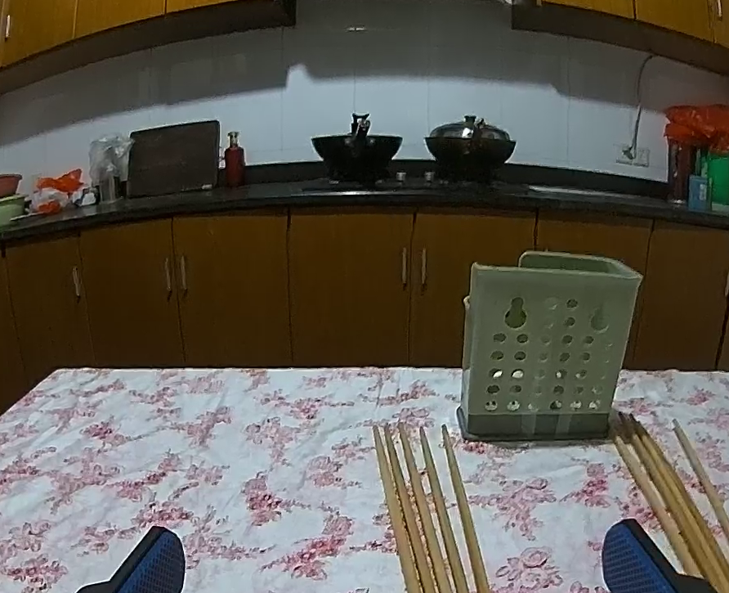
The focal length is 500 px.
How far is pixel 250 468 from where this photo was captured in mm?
355

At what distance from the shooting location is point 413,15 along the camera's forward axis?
6.189ft

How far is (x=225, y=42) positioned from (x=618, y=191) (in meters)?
1.81

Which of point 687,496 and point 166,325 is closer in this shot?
point 687,496

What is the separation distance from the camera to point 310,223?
1.53m

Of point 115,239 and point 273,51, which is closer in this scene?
point 115,239

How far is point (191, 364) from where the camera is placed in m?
1.66

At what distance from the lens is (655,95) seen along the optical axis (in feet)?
6.21

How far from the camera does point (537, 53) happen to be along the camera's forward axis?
6.220 feet

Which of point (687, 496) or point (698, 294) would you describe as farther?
point (698, 294)

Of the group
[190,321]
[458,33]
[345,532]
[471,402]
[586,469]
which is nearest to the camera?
[345,532]

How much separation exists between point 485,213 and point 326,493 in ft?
4.28

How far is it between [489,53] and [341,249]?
112.1cm

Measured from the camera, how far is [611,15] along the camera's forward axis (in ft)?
4.94

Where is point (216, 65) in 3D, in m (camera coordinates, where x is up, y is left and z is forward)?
(1.015, 0.639, 1.962)

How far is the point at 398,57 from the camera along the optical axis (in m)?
1.93

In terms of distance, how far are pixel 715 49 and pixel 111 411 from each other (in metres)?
2.32

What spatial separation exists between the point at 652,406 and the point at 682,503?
0.590 feet

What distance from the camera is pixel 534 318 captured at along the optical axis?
0.36 metres

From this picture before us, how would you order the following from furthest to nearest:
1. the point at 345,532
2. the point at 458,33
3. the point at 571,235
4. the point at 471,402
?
the point at 458,33 → the point at 571,235 → the point at 471,402 → the point at 345,532

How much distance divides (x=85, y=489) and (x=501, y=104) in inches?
80.62

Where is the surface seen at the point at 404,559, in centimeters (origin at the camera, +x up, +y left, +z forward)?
(-14.9, -2.2, 26.0)

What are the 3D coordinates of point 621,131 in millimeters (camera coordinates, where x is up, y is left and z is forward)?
(775, -1105, 1948)
